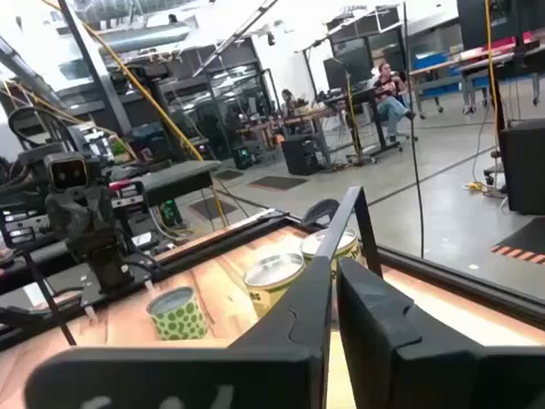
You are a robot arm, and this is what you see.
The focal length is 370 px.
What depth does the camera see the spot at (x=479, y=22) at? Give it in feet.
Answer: approx. 8.0 feet
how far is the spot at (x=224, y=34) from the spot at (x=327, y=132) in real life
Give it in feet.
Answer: approx. 6.3 feet
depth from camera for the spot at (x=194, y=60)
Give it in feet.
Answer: approx. 17.1 feet
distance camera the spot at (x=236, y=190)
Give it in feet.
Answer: approx. 16.7 feet
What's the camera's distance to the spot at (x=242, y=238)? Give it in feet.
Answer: approx. 2.6 feet
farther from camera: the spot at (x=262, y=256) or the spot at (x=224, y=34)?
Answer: the spot at (x=224, y=34)
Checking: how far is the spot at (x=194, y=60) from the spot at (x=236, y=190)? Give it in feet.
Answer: approx. 6.3 feet
